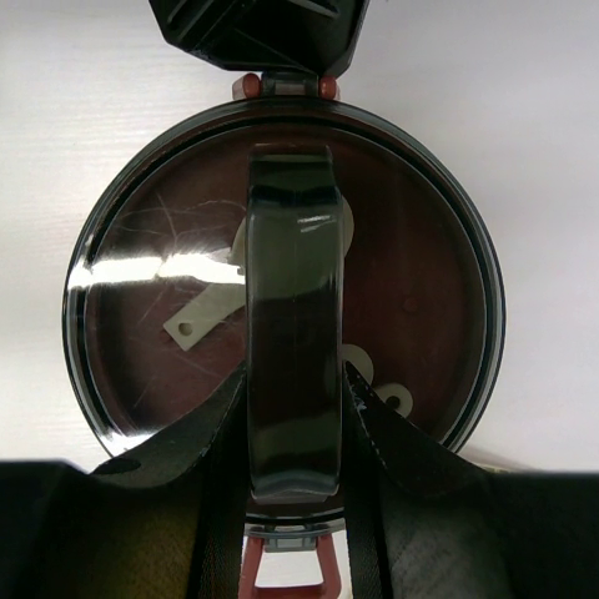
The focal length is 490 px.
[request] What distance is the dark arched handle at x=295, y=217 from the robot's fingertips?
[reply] Distance is 0.051 m.
